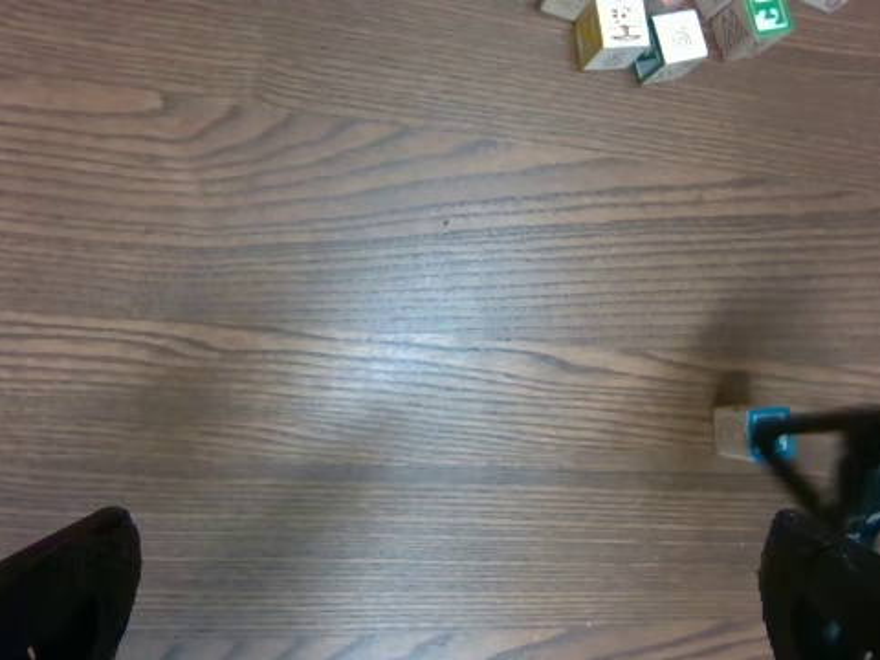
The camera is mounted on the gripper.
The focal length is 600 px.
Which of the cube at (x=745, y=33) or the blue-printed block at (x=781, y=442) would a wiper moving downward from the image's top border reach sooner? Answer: the cube
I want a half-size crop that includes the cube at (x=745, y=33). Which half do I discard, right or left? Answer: left
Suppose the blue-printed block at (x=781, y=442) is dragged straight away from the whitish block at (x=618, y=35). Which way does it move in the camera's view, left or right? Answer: right
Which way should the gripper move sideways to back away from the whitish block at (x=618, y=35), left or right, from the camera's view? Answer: left
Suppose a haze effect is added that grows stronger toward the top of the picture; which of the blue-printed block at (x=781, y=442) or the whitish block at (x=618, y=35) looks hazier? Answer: the whitish block
